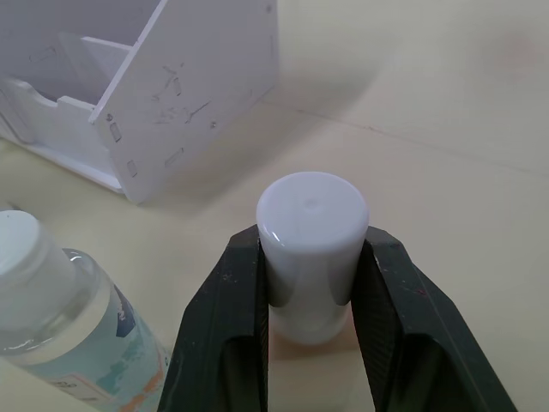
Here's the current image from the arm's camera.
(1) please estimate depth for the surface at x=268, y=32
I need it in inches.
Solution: 11.3 in.
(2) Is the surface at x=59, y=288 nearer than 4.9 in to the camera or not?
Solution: Yep.
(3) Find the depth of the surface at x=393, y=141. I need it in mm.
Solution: 271 mm.
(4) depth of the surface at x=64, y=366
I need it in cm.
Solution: 9.2 cm.
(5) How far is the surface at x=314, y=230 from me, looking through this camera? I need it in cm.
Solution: 7.1 cm.
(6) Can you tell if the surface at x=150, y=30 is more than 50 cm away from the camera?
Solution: Nope.
